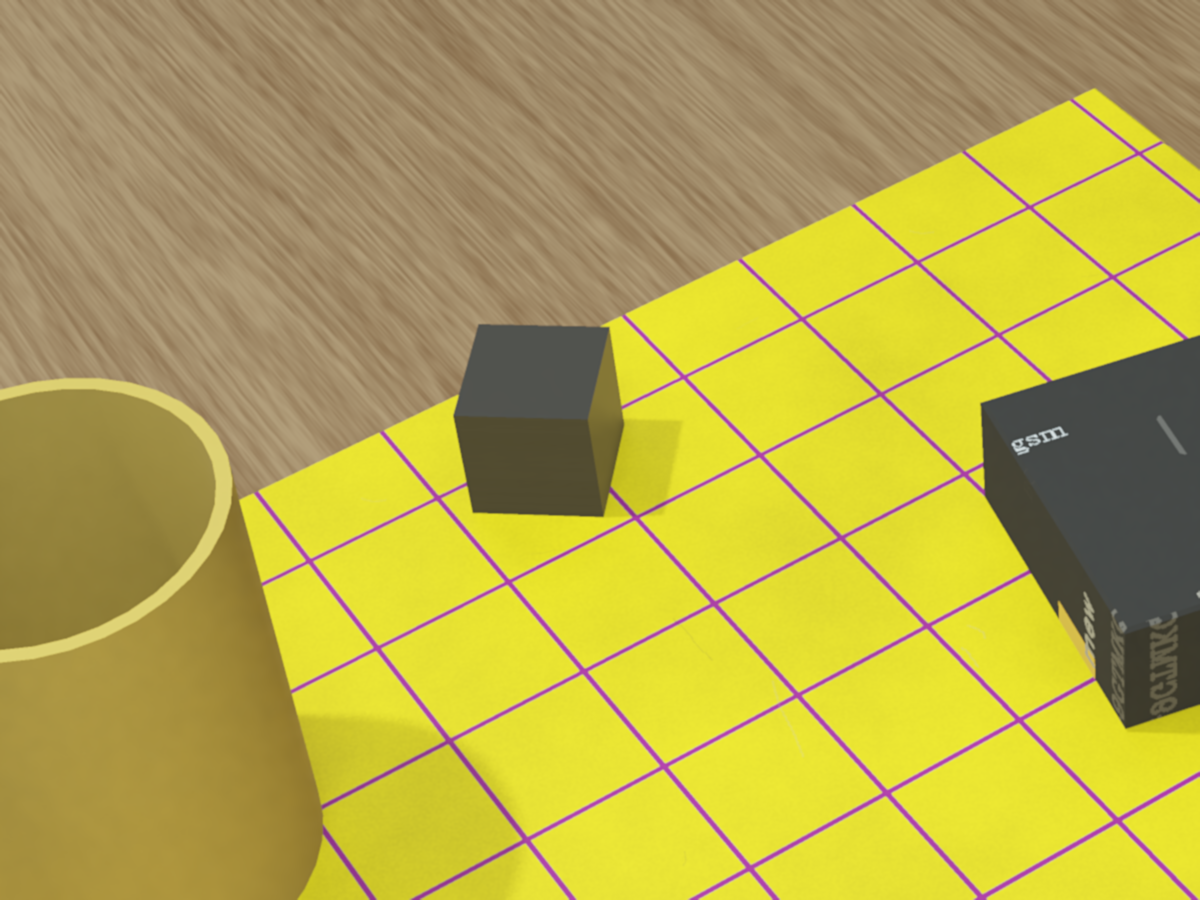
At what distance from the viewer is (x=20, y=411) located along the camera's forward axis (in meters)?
0.622

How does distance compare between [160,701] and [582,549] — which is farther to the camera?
[582,549]

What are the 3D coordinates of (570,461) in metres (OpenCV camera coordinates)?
(-0.006, 0.003, 0.704)

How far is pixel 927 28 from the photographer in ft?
6.537

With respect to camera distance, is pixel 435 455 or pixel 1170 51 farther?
pixel 1170 51

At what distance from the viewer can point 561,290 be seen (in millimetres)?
1852

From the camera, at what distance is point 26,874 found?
2.007 feet

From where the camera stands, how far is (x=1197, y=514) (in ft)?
2.142

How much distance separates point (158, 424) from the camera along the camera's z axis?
61.8 cm

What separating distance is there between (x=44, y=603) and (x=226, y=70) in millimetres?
1422

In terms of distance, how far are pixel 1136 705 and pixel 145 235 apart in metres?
1.353

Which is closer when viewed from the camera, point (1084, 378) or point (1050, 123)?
point (1084, 378)

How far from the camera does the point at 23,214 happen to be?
6.439ft

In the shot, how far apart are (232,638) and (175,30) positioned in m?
1.533

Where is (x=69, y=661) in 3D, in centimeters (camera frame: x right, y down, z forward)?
(-9.4, 3.7, 57.0)

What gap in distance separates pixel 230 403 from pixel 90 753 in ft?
4.057

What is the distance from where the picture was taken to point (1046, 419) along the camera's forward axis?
2.224 feet
